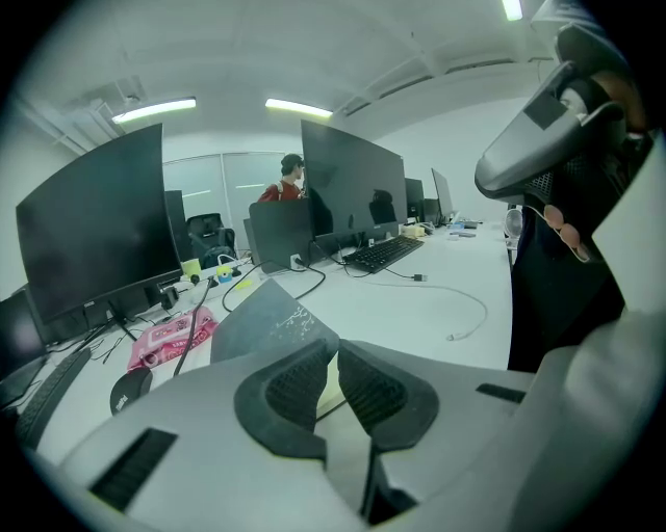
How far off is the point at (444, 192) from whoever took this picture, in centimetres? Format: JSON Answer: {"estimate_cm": 120.0}
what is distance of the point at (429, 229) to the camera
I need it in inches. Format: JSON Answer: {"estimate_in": 37.8}
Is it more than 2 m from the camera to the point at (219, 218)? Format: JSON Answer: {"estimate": false}
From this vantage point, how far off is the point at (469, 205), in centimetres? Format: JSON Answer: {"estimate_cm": 210.0}
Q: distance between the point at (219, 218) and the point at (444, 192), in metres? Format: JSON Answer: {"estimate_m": 2.098}
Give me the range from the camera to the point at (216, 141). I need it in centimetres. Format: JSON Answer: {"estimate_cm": 206.3}
